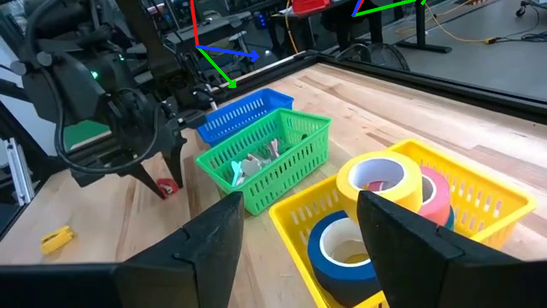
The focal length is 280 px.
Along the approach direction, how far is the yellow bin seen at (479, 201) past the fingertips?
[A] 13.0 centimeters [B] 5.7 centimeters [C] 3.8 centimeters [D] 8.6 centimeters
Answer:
D
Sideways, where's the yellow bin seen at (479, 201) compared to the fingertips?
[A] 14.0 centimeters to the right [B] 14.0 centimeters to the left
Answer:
A
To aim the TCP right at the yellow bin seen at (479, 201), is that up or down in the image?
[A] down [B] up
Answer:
A
